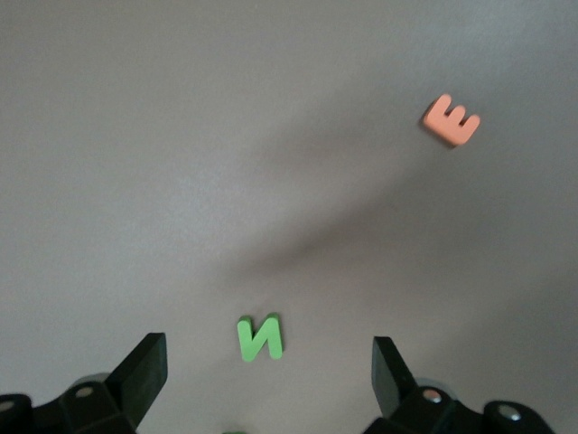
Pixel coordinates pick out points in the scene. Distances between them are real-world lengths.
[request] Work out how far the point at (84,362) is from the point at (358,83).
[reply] Somewhere around 28.7 centimeters.
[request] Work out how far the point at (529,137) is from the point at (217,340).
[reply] Somewhere around 26.2 centimeters.
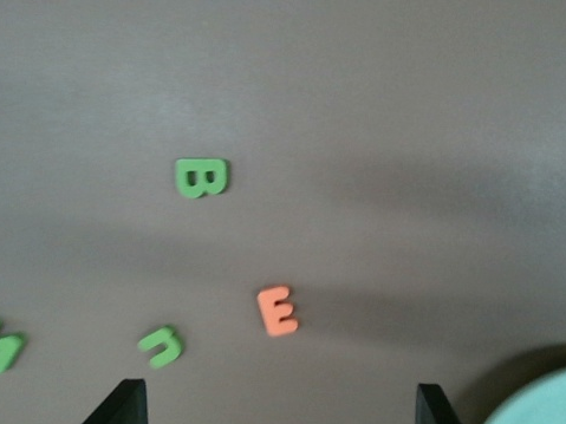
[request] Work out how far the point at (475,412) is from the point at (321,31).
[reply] Somewhere around 27.6 centimeters.
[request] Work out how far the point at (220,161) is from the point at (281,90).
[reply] Somewhere around 5.9 centimeters.
